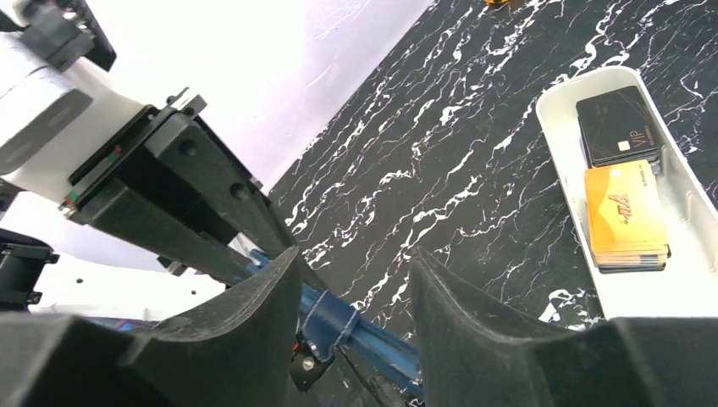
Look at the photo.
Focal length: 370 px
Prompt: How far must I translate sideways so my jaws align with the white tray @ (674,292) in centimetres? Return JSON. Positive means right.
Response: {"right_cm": 30.9}

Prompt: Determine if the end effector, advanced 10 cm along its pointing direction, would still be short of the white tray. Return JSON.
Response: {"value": false}

